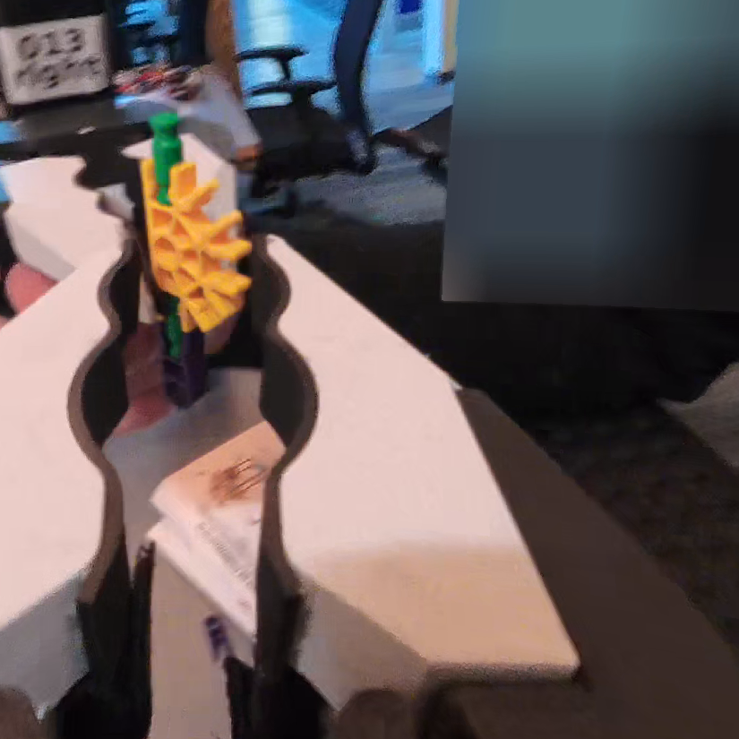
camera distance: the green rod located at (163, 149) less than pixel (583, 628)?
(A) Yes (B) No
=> B
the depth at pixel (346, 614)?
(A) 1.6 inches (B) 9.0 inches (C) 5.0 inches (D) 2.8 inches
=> D
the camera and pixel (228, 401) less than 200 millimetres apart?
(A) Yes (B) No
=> B
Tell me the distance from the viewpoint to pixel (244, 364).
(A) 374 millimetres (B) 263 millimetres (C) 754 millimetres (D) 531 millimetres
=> A
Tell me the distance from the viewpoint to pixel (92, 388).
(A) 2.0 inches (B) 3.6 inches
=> B
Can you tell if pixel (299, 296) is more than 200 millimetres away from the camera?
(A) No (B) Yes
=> A
